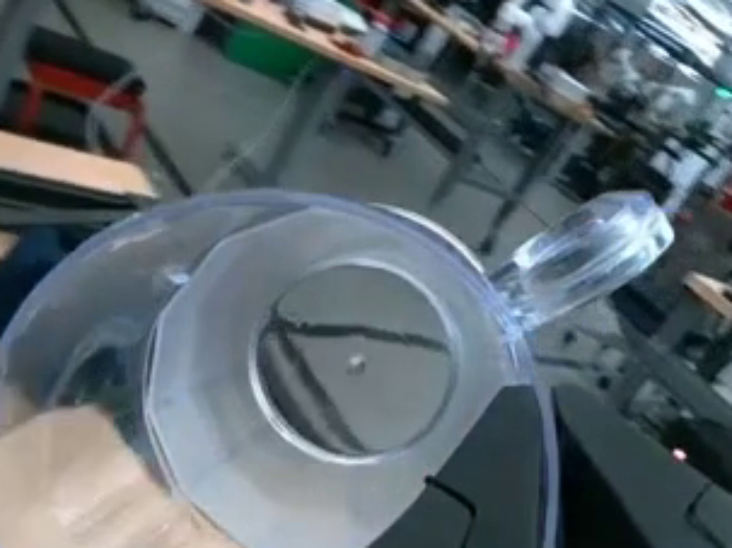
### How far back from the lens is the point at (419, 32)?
14 feet.

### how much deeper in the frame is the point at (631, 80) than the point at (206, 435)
14 feet.

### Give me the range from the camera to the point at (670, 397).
9 feet.

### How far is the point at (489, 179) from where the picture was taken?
14 feet.

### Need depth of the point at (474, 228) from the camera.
14 feet.

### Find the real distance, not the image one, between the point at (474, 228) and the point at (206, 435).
13 feet.

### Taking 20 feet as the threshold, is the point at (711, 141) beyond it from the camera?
No.

